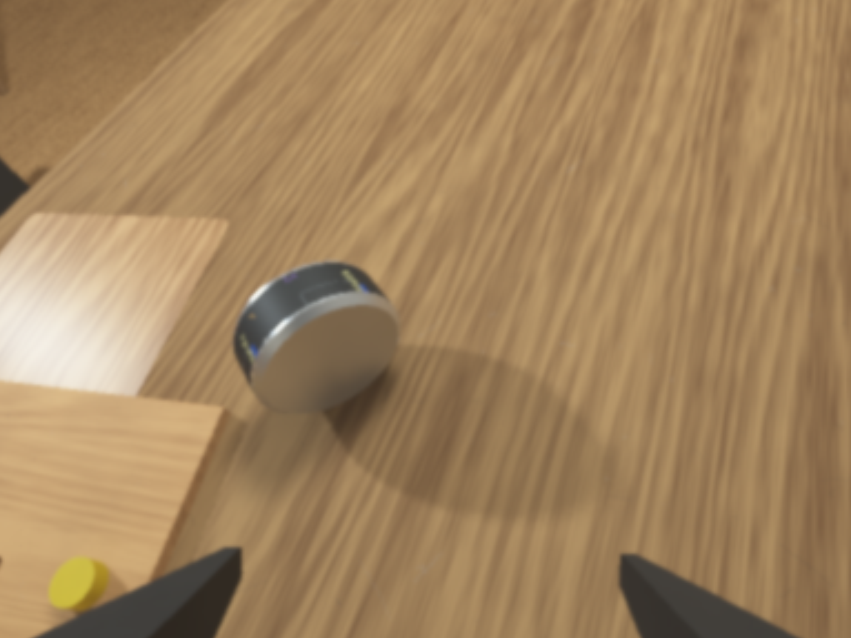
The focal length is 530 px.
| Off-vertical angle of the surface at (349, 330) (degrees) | 0° |
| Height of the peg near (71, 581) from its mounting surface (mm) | 11 mm |
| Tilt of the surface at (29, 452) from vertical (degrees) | 90° |
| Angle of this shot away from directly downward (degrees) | 36° |
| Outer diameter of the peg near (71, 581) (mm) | 23 mm |
